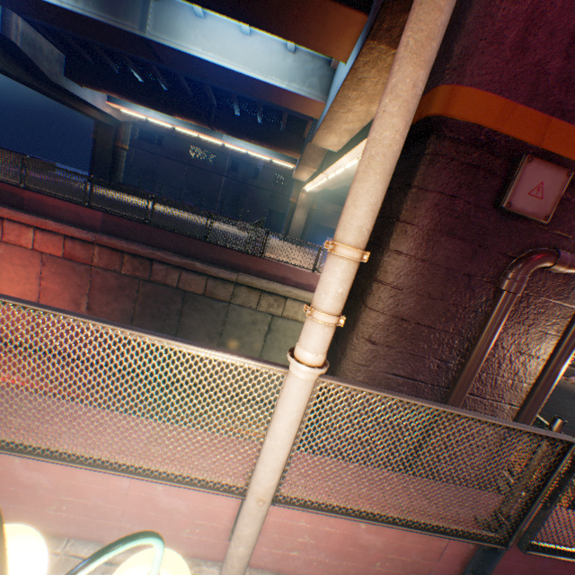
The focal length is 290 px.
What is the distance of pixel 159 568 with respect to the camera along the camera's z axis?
830 mm

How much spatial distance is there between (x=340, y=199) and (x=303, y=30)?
3826 cm

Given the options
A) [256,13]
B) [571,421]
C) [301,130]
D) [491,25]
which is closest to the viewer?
[491,25]

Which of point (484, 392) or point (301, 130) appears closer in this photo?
point (484, 392)

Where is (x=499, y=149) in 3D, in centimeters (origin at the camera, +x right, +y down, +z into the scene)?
(241, -157, 328)

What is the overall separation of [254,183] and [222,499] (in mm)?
44705

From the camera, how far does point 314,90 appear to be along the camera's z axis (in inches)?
451

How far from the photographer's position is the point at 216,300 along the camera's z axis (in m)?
13.0

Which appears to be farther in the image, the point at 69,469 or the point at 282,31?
the point at 282,31

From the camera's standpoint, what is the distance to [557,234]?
3.58 metres

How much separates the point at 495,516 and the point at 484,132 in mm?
3894

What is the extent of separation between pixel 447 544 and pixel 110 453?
10.6ft

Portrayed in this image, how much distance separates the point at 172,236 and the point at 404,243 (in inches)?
434

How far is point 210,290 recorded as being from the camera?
12852mm

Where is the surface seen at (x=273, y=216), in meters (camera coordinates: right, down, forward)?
(-2.29, -11.58, 47.22)

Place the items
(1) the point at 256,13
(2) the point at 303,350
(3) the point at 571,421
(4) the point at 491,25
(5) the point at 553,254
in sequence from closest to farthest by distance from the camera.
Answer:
(2) the point at 303,350, (4) the point at 491,25, (5) the point at 553,254, (1) the point at 256,13, (3) the point at 571,421

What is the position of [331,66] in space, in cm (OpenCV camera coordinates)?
(171, -853, 1108)

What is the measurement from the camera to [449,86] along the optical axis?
10.4ft

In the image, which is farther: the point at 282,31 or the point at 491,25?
the point at 282,31

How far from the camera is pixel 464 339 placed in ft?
12.8

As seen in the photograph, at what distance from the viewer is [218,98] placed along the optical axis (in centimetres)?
2017

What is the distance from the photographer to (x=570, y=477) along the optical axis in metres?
2.34

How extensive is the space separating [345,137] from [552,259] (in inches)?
419
